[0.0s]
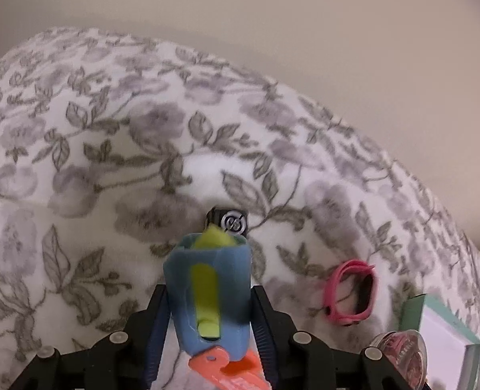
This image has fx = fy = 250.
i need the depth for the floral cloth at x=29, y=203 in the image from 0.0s 162 millimetres
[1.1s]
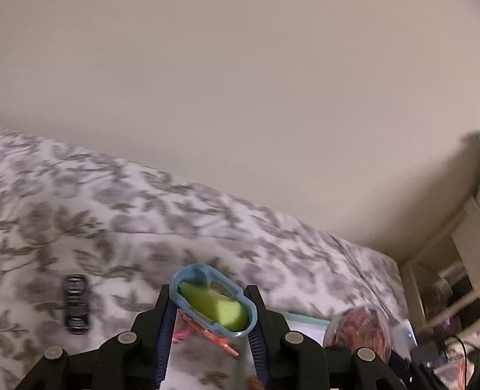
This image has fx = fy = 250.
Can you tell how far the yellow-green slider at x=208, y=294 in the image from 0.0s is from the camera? 98 millimetres
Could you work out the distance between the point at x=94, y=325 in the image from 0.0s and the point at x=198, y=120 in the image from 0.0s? 226 millimetres
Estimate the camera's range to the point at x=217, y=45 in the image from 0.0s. 362 millimetres
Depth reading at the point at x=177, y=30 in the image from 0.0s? 362 millimetres
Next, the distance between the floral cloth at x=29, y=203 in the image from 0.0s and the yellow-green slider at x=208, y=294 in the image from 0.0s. 192 millimetres
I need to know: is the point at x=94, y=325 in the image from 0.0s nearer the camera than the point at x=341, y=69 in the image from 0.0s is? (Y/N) Y
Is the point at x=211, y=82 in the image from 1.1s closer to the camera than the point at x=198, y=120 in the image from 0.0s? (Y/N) N
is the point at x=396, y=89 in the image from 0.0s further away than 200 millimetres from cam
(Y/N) Y
